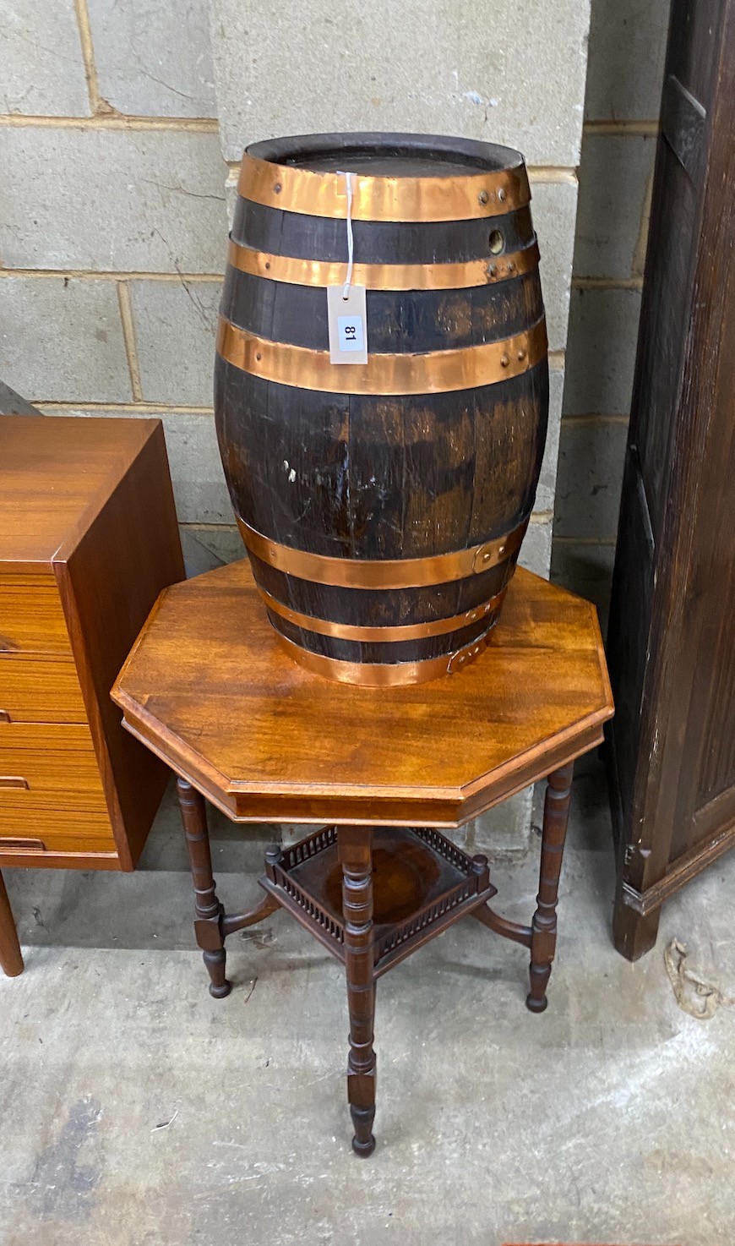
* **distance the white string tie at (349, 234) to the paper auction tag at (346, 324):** 0.09 m
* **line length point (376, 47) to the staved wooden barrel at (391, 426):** 0.60 m
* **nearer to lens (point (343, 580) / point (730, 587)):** Point (343, 580)
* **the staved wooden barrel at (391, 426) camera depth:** 1.36 m
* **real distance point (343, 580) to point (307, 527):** 0.07 m
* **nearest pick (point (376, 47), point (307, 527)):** Point (307, 527)
